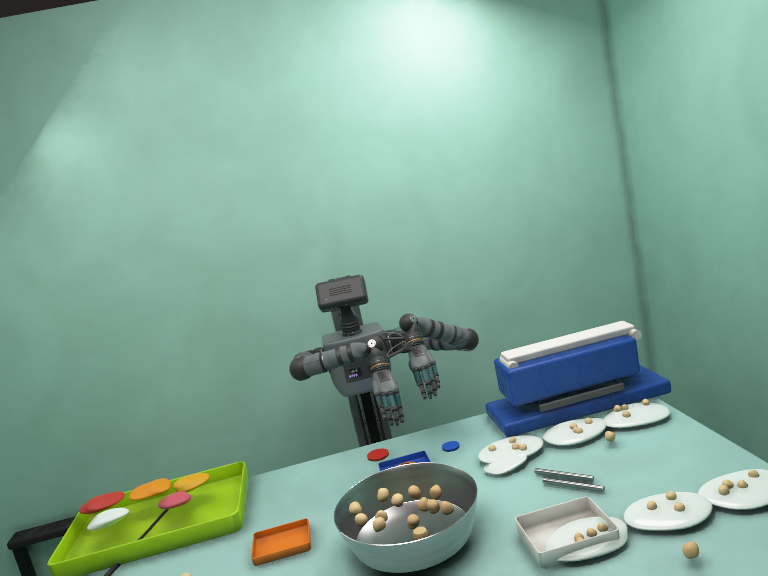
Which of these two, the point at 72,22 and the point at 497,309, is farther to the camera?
the point at 497,309

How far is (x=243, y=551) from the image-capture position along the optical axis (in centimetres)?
177.9

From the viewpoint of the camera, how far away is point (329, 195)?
261.1cm

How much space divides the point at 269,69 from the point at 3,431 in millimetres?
1811

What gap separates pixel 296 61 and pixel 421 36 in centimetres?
51.5

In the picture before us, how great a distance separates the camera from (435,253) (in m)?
2.72

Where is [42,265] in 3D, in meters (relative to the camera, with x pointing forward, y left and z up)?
(2.488, 1.340, 0.088)

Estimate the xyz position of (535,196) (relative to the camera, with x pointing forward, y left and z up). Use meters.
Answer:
(2.746, -0.656, 0.396)

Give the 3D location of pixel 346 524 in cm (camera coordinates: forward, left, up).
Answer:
(167.3, 9.9, -62.4)

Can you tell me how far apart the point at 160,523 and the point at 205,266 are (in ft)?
3.31

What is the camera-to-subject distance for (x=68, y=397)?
2.59 m

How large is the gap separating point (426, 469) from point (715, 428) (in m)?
1.46

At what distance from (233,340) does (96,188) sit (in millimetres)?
802

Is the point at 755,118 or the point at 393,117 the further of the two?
the point at 393,117

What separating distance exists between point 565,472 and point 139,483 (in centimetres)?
182.2

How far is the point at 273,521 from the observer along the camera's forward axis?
6.238ft

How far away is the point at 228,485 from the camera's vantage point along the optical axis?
2.18m

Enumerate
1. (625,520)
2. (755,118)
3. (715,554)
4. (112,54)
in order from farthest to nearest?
(112,54)
(755,118)
(625,520)
(715,554)

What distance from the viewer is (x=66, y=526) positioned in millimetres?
2604

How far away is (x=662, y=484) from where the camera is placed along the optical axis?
166.4 centimetres

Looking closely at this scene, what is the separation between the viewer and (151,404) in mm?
2645

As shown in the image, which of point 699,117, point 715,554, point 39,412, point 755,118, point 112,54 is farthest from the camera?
point 39,412

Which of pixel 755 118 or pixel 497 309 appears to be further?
pixel 497 309
